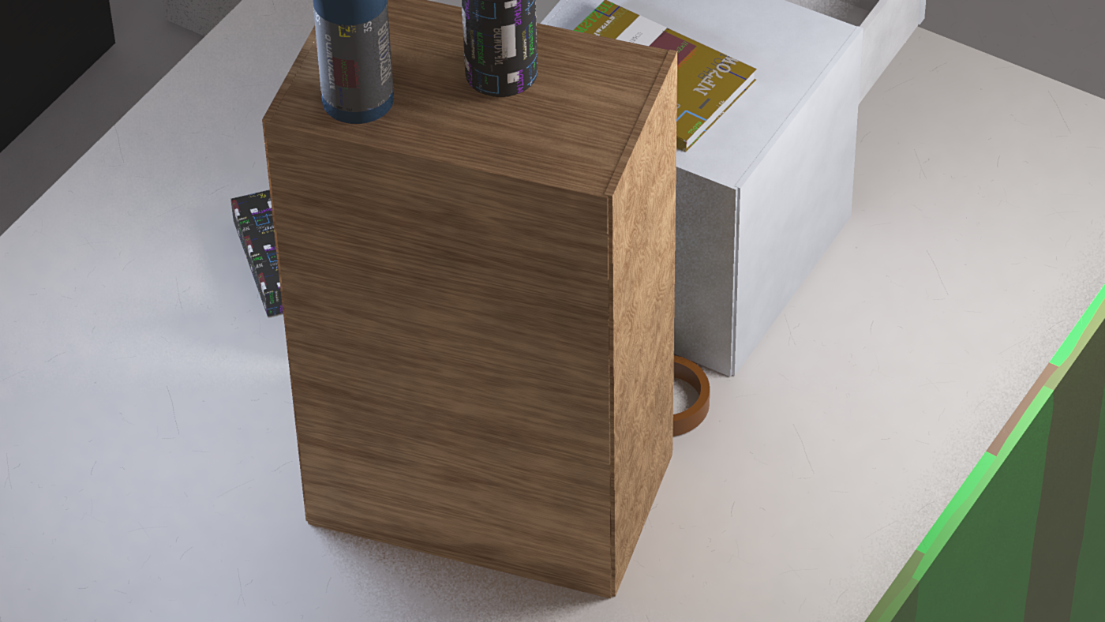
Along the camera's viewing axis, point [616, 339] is 316 centimeters out.
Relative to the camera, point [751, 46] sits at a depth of 357 centimeters.
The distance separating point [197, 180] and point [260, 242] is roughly 16 centimeters.
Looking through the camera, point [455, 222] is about 310 centimeters away.
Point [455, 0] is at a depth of 404 centimeters.
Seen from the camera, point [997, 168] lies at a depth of 383 centimeters.
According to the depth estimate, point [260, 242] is 372 centimeters from the camera.
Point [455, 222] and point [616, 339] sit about 19 centimeters from each other.
